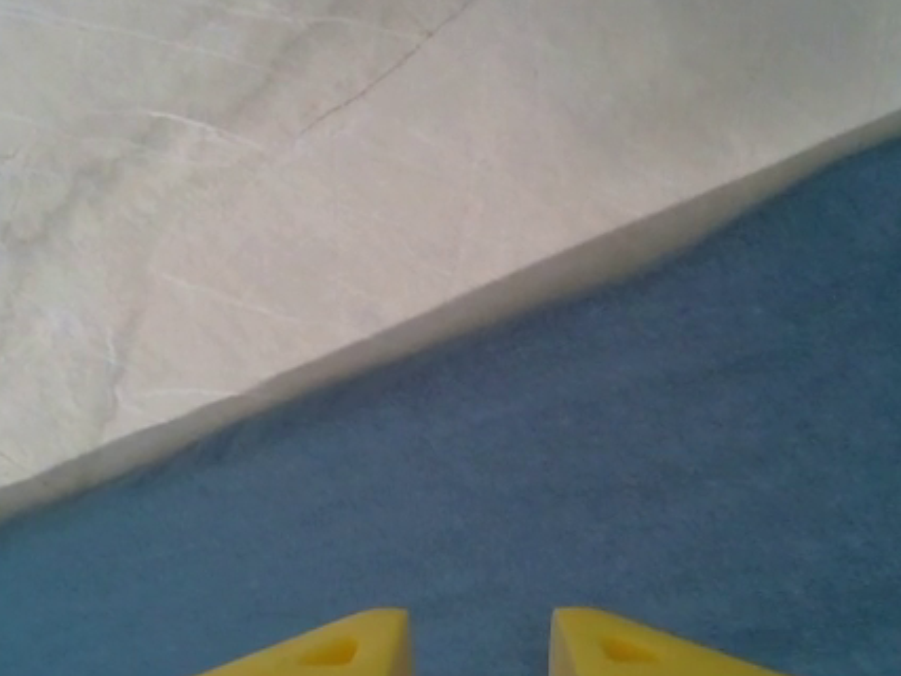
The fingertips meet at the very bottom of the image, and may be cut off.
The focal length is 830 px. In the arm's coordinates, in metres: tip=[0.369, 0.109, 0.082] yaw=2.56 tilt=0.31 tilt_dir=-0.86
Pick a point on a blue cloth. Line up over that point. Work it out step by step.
Blue cloth: pixel (838, 446)
Where the gripper would land: (587, 394)
Error right in the image ≈ 0.045 m
Error up in the image ≈ -0.004 m
Image right, in the arm's axes = (cos(yaw), sin(yaw)) = (cos(2.56), sin(2.56)) = (-0.836, 0.549)
Image up, in the arm's axes = (-sin(yaw), cos(yaw)) = (-0.549, -0.836)
Move = error right · image right + error up · image up = 0.045 · (-0.836, 0.549) + (-0.004) · (-0.549, -0.836) = (-0.035, 0.028) m
Target = tip + move = (0.369, 0.109) + (-0.035, 0.028) = (0.334, 0.137) m
Distance to move = √((-0.035)² + 0.028²) = 0.045 m
Lined up already (within 0.02 m)? 0.045 ≥ 0.02, so no
